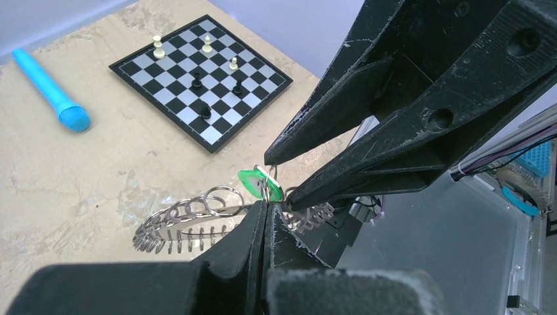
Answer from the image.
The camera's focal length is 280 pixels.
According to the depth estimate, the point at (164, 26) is 75.4cm from the camera.
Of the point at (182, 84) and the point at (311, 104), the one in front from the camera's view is the point at (311, 104).
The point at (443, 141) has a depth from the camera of 13.4cm.
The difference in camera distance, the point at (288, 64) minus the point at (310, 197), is 67.7cm.
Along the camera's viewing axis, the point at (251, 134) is 67.9cm out.
